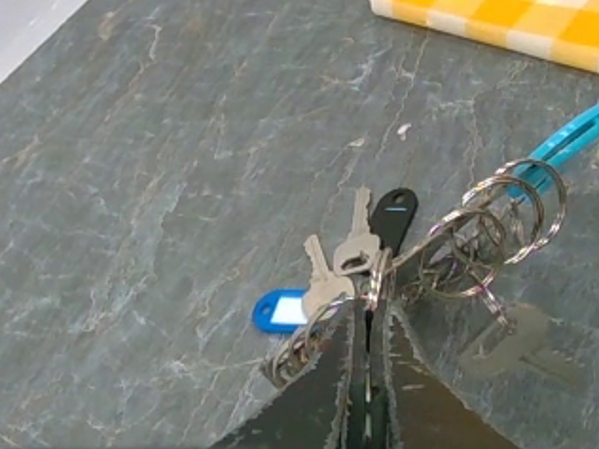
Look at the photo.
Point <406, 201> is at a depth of 35 centimeters.
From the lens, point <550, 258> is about 30 centimeters away.
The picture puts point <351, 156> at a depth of 38 centimeters.
